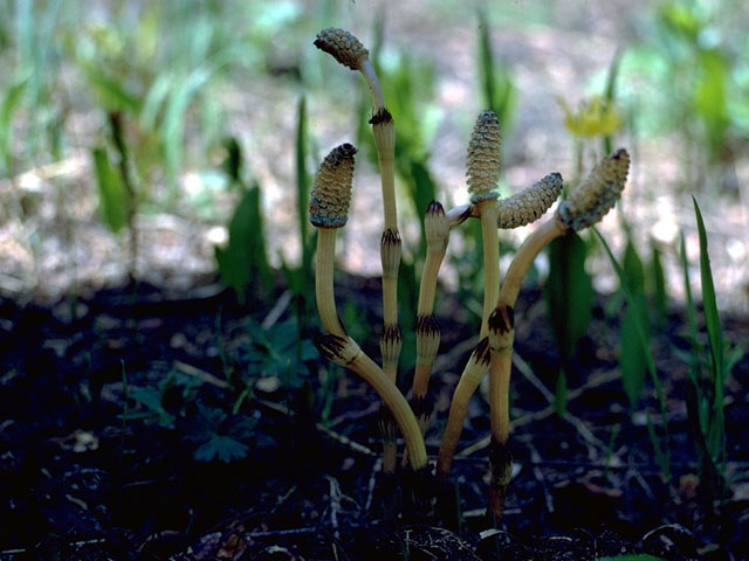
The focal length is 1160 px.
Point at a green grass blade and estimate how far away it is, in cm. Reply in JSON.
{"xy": [715, 350], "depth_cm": 42.8}
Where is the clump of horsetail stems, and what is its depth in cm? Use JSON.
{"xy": [437, 246], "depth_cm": 38.1}
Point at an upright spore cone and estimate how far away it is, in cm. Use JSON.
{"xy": [483, 158], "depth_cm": 35.5}
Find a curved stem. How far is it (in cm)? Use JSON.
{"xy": [461, 406], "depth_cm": 39.9}
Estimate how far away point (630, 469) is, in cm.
49.1
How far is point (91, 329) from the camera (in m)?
0.588
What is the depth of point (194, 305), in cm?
64.0
